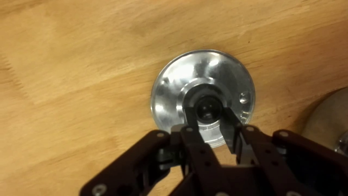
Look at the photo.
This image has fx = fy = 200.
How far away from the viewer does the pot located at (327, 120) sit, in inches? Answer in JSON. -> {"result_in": 6.6}
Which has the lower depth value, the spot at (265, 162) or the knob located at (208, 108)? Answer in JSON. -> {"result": "spot at (265, 162)"}
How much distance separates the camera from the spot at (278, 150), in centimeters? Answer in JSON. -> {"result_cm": 11.5}
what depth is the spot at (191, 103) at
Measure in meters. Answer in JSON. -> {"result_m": 0.173}
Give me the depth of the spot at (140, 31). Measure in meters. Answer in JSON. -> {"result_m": 0.174}
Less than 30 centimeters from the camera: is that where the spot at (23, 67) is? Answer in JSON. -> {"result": true}
